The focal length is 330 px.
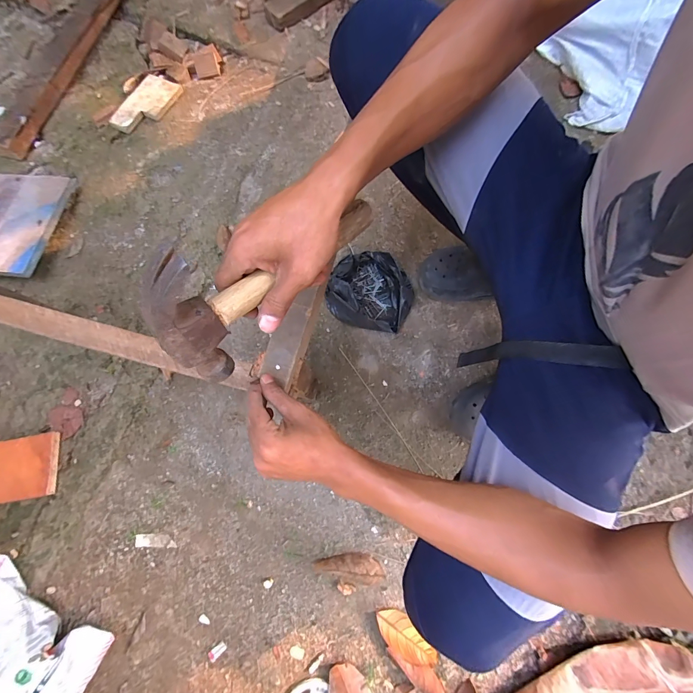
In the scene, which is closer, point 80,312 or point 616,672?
point 616,672

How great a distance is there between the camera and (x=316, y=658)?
573 millimetres

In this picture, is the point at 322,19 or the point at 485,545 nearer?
the point at 485,545

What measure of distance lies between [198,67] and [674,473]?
1.43 metres

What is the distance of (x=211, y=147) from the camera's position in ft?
2.65

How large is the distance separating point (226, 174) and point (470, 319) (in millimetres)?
652

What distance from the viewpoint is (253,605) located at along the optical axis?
1.953 ft

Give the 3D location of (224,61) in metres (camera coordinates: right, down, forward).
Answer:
(-0.325, -0.760, 0.894)

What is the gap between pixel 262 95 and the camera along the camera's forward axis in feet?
2.75

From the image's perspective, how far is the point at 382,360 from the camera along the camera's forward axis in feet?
2.28

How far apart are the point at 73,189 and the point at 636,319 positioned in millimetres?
1059

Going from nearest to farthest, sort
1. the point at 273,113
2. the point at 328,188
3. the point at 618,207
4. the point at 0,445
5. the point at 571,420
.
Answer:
the point at 328,188 → the point at 618,207 → the point at 571,420 → the point at 0,445 → the point at 273,113

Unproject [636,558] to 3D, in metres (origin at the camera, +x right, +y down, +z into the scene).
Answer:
(0.212, 0.155, 0.245)

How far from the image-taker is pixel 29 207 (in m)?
0.71

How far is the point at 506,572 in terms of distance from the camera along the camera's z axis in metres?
0.28

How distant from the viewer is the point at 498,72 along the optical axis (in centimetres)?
30.3

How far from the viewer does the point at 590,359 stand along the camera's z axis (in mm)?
379

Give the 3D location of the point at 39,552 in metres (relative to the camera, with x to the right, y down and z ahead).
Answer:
(-0.548, 0.368, 0.598)

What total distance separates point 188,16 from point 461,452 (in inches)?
51.27

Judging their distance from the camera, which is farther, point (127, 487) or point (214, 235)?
point (214, 235)

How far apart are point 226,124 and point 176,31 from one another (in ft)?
1.15

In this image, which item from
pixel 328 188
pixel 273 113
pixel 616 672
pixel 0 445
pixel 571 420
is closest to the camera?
pixel 328 188

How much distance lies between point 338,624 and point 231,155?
1001mm
